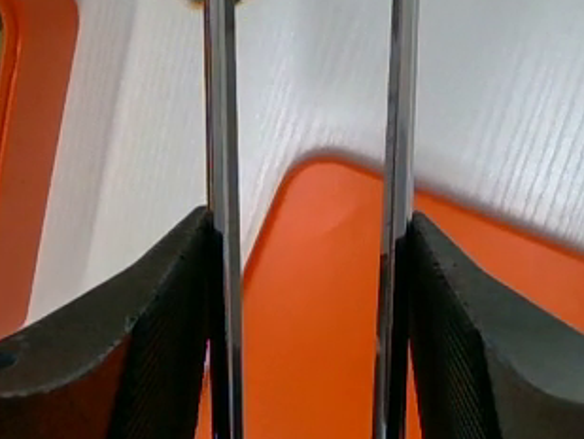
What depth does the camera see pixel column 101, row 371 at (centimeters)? 7.2 cm.
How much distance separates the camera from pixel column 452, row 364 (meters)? 0.085 m.
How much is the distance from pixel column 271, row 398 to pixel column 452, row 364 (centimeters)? 28.2 cm.
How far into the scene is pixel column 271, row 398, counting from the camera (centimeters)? 35.8 cm.
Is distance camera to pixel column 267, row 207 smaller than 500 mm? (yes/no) Yes.
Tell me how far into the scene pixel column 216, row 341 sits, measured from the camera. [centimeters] 13.3 cm.
